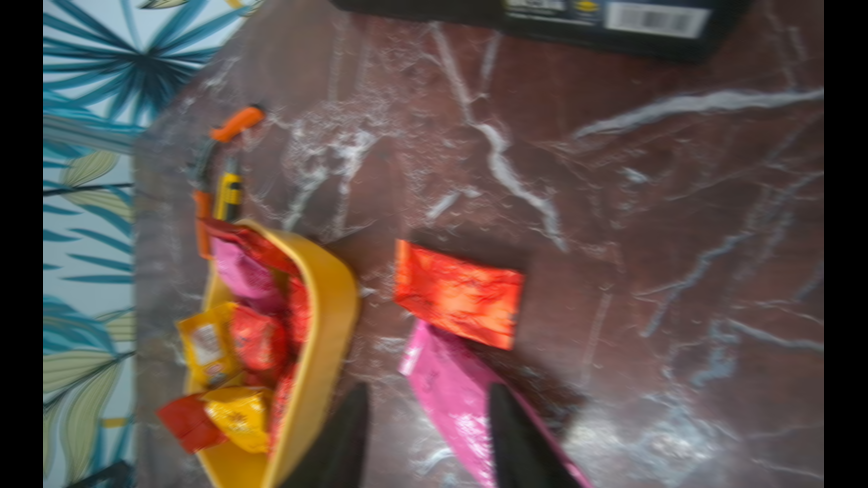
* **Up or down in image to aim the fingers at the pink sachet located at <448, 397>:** Down.
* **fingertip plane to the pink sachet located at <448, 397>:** 0.06 meters.
